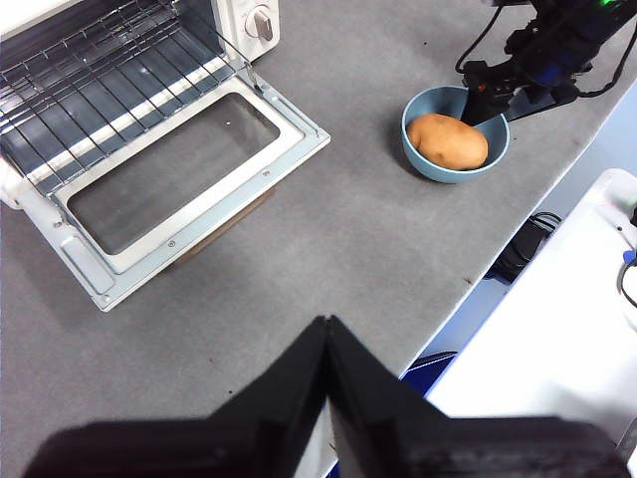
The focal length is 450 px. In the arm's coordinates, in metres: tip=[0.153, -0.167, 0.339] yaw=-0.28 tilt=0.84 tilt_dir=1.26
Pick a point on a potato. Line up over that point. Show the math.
Potato: at (449, 140)
Where the gripper would land: (316, 437)
Gap right in the image ≈ 0.145 m
Gap up in the image ≈ 0.297 m
Image right, in the arm's axes = (cos(yaw), sin(yaw)) = (cos(-0.28), sin(-0.28)) = (0.961, -0.276)
Image up, in the arm's axes = (-sin(yaw), cos(yaw)) = (0.276, 0.961)
Move = gap right × image right + gap up × image up = 0.145 × (0.961, -0.276) + 0.297 × (0.276, 0.961) = (0.221, 0.245) m
Goal = tip + move = (0.153, -0.167) + (0.221, 0.245) = (0.374, 0.078) m
Distance to move = √(0.221² + 0.245²) = 0.330 m
Lined up before the move (within 0.02 m)? 0.330 ≥ 0.02, so no
